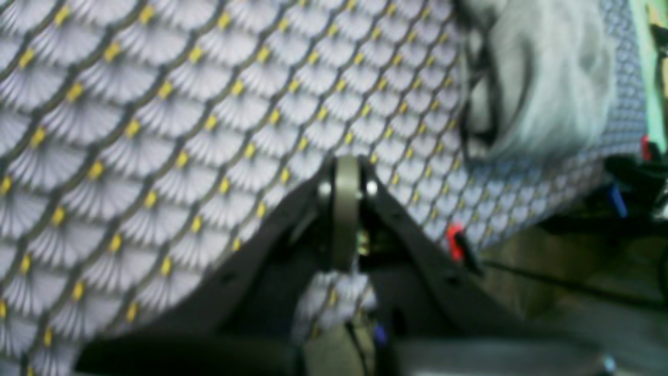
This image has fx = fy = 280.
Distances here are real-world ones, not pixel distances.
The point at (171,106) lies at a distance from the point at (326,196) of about 12.3 cm.
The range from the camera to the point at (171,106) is 16.2 cm.
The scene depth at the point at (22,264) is 13.7 cm.
